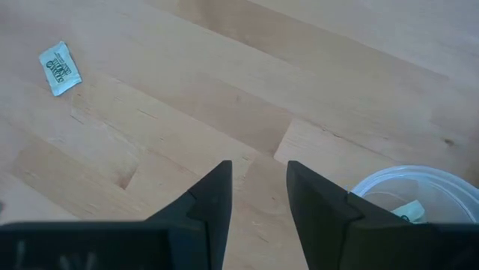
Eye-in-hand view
the small green packet at <58, 66> breadth - 3.5 centimeters
